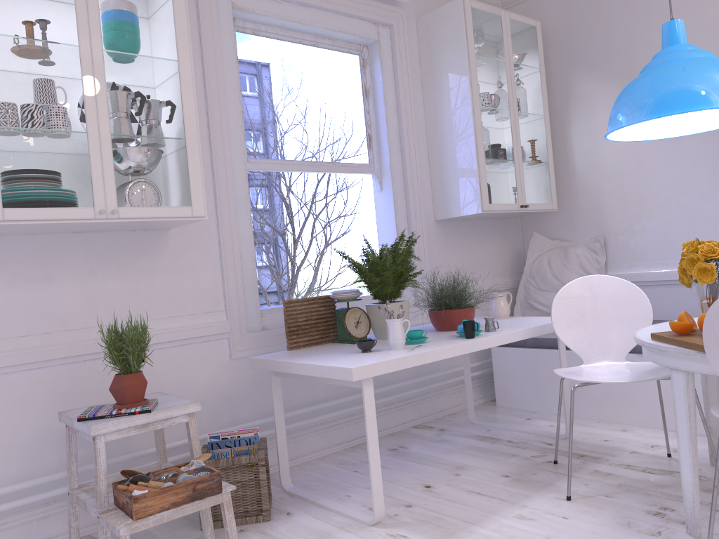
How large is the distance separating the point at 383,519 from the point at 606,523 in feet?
2.64

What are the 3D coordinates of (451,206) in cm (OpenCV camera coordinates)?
(58, -40, 393)

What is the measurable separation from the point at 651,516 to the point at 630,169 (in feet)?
8.04

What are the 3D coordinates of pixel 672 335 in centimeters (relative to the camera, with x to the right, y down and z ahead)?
(105, 22, 208)

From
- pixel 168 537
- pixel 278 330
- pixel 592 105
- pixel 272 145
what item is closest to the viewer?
pixel 168 537

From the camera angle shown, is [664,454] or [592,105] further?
[592,105]

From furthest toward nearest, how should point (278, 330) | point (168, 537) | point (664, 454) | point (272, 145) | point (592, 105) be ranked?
point (592, 105), point (272, 145), point (278, 330), point (664, 454), point (168, 537)

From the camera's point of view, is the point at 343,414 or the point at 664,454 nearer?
the point at 664,454

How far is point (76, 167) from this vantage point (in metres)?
2.27

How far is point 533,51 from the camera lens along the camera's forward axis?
419cm

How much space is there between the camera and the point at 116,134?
2.36 metres

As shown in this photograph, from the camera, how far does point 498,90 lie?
12.9ft

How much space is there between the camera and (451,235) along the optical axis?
4144 millimetres

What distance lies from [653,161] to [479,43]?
4.30 ft

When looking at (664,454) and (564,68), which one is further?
(564,68)

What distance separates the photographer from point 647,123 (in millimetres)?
2689

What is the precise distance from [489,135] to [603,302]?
1.42 m

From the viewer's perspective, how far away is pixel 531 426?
3.49 metres

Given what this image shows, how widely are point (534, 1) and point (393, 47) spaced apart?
1.26 meters

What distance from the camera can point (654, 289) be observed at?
3939 mm

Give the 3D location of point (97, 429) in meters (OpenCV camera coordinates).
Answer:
(-0.88, 0.53, 2.08)

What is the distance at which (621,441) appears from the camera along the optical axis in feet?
10.1

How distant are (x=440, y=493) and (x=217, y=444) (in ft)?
3.19
